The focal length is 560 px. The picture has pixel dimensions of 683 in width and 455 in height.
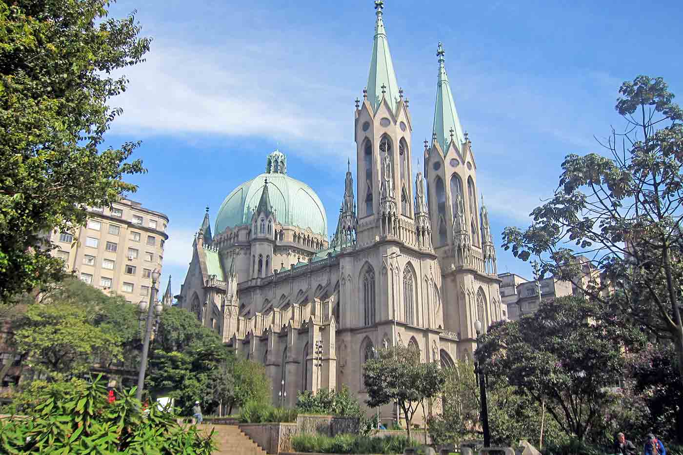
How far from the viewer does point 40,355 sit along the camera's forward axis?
39.8 m

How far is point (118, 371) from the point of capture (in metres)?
53.6

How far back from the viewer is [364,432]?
1086 inches

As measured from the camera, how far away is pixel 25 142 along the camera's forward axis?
13.1 metres

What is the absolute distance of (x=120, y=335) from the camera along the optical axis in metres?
45.8

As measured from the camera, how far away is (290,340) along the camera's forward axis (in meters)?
52.0

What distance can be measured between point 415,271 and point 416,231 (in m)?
4.38

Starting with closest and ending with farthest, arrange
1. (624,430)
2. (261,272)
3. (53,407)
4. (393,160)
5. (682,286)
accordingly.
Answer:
(53,407)
(682,286)
(624,430)
(393,160)
(261,272)

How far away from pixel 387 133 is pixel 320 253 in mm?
20160

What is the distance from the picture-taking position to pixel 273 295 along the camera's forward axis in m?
65.8

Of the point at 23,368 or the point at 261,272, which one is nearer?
the point at 23,368

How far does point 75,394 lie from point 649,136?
18.2 metres

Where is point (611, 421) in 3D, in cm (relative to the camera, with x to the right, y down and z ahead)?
(1387, 997, 2900)

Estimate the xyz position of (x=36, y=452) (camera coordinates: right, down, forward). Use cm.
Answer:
(-367, 271, 679)

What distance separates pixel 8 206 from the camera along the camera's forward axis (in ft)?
39.8

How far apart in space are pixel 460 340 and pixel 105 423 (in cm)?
4873

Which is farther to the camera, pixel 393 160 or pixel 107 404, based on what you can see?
pixel 393 160

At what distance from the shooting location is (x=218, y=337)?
189 ft

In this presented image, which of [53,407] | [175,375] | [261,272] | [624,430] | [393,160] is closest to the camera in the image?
[53,407]

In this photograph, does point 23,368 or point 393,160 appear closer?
point 23,368

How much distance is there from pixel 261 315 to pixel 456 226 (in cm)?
2267

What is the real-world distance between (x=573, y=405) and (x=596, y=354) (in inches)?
160

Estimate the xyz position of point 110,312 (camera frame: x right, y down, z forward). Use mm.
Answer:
(-19763, 7263, 48312)
